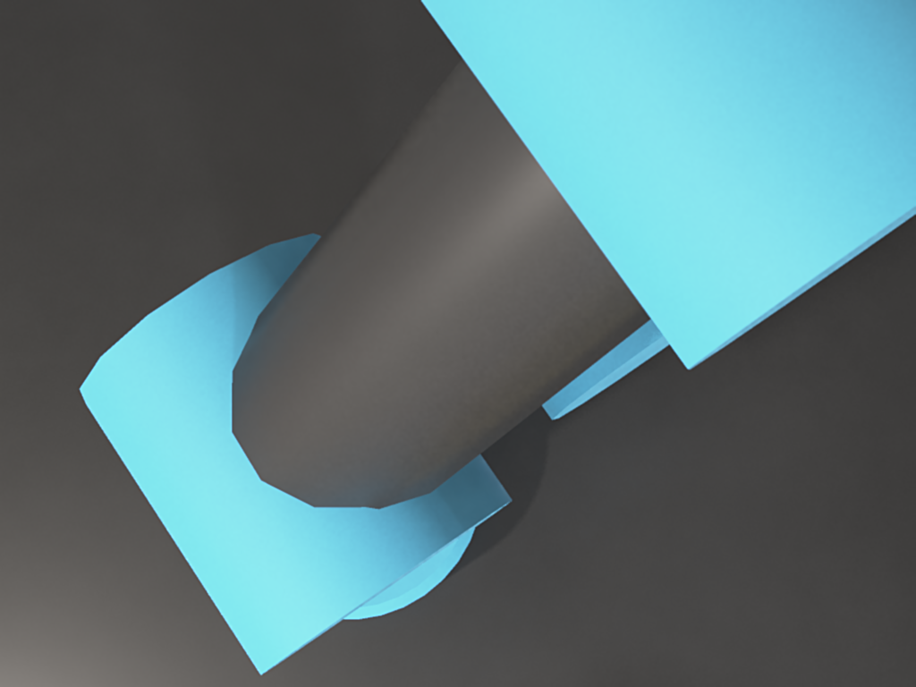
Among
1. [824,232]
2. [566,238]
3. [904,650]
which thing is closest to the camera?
[824,232]

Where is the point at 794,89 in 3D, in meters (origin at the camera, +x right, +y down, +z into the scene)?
(0.043, -0.032, 0.163)

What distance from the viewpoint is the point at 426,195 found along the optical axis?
0.725 feet

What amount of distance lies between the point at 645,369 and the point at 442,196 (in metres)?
0.303

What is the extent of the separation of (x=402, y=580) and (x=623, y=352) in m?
0.154

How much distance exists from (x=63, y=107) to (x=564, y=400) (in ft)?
0.904

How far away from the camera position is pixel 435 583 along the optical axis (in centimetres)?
46.3

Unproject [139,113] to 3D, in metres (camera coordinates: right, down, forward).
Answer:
(-0.129, -0.094, 0.525)

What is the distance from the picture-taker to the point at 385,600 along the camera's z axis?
45.9cm

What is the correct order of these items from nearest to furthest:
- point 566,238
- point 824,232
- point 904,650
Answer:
point 824,232, point 566,238, point 904,650

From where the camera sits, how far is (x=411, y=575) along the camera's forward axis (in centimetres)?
46.1

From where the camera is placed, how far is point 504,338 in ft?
0.741

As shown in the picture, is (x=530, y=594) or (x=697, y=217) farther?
(x=530, y=594)

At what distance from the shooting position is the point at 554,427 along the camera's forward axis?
504 millimetres

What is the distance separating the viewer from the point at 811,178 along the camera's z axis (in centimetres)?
16.3

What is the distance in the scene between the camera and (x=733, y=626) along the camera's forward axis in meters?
0.492

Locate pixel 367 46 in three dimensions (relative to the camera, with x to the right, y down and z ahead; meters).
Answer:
(-0.037, -0.122, 0.529)

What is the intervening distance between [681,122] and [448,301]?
2.64 inches

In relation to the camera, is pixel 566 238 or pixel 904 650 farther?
pixel 904 650

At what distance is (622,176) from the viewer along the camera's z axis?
179mm

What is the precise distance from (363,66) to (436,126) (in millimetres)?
319

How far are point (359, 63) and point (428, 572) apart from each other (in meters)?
0.209
